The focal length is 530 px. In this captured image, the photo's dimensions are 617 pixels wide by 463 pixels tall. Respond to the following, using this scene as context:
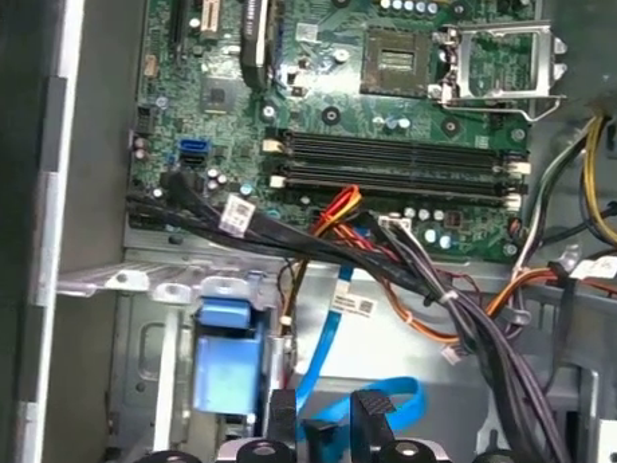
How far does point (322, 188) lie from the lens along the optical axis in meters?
0.313

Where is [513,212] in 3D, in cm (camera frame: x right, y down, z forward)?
(12.7, -1.2, 33.5)

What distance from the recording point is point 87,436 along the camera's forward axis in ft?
0.941

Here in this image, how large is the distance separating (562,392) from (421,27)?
0.803 ft

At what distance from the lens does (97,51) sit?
23.9 centimetres

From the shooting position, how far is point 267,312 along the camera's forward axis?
7.84 inches

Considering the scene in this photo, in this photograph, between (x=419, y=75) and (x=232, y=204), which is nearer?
(x=232, y=204)

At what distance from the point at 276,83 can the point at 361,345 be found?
174mm

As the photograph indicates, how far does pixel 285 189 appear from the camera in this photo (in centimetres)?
32.2

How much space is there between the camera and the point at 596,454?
0.630 ft

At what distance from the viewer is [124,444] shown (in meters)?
0.334

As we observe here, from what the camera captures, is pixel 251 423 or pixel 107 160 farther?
pixel 107 160

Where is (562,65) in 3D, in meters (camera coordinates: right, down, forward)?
(0.147, -0.096, 0.307)

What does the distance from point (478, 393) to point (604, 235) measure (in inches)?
4.97

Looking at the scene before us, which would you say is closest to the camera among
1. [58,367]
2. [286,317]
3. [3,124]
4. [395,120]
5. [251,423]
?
[3,124]

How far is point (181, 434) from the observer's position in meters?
0.192

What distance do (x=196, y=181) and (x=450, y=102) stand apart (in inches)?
6.38
